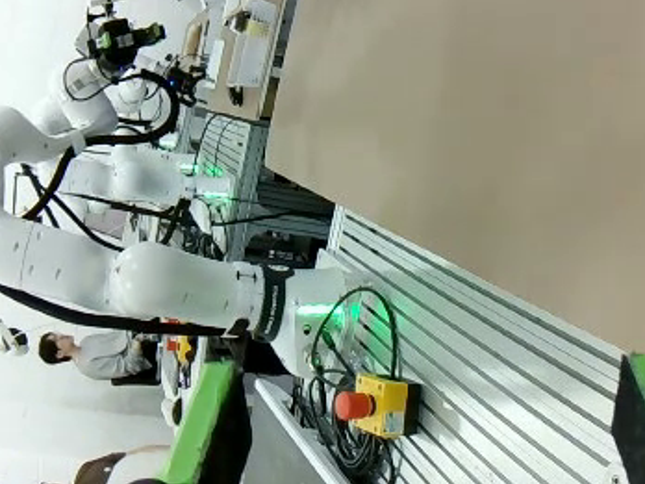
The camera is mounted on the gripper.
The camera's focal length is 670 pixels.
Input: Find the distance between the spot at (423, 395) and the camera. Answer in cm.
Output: Roughly 87.0 cm from the viewpoint.
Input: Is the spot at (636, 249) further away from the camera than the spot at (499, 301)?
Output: no
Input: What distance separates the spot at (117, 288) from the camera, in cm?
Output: Close to 97.6 cm.
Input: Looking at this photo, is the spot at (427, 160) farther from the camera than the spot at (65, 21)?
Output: no
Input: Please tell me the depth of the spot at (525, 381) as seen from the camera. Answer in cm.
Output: The camera is 67.6 cm from the spot at (525, 381).
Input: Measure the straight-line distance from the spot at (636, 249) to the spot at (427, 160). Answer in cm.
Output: Straight line: 30.0 cm.
